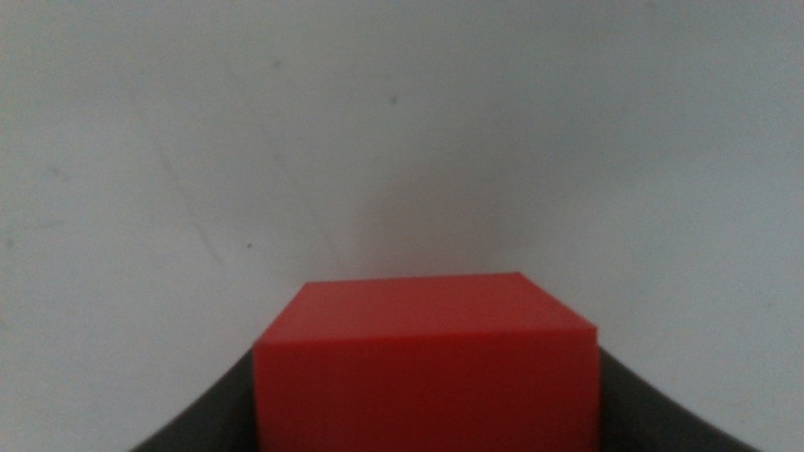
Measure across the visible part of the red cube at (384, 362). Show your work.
Real size ≈ 5.7 cm
Edges: (254, 362), (598, 362)
Size in pixels = 598 − 254 = 344 px
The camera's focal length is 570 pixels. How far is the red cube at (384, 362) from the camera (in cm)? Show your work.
Distance from the camera = focal length × real size / size in pixels = 570 × 5.7 / 344 = 9.4 cm
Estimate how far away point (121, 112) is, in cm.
13.2
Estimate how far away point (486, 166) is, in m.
0.142
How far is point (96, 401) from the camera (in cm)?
13.7
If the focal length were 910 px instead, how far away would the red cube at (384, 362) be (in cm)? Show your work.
Distance from the camera = focal length × real size / size in pixels = 910 × 5.7 / 344 = 15.1 cm
